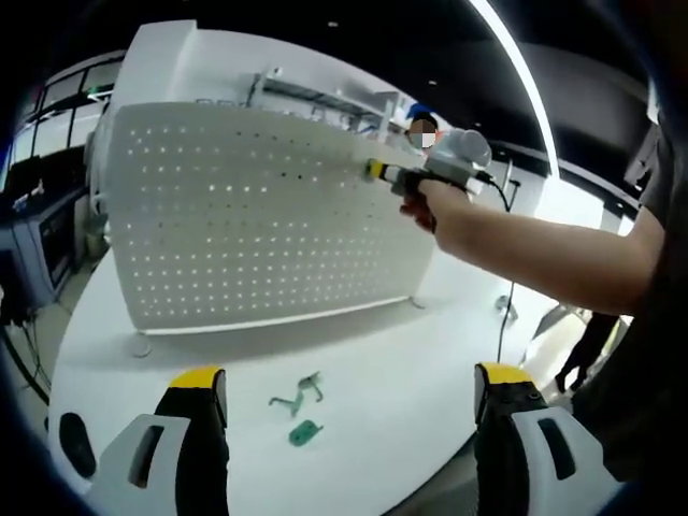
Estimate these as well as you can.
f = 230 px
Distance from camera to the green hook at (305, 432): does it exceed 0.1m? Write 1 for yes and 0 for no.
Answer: 1
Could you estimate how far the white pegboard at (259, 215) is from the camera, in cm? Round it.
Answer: Roughly 31cm.
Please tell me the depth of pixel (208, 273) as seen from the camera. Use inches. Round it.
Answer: Maybe 12in.
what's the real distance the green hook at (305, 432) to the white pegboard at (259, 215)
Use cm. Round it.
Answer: It comes to 31cm.
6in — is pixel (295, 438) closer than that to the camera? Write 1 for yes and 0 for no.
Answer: 0
